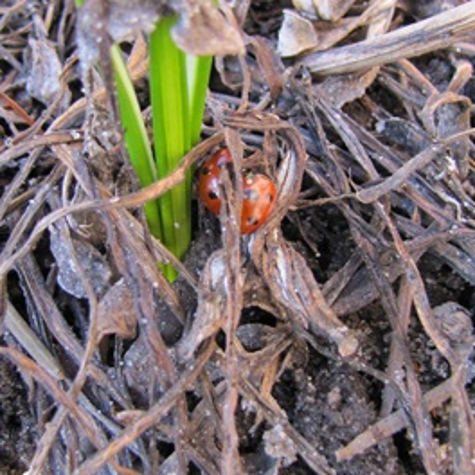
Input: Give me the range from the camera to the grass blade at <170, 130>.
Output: 96 mm from the camera.
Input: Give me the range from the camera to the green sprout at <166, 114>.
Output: 94 mm from the camera.
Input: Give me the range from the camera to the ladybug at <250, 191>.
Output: 101 mm from the camera.
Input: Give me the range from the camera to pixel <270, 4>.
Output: 134 mm from the camera.
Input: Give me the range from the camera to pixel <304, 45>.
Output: 120 mm from the camera.
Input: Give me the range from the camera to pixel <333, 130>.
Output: 120 mm from the camera.
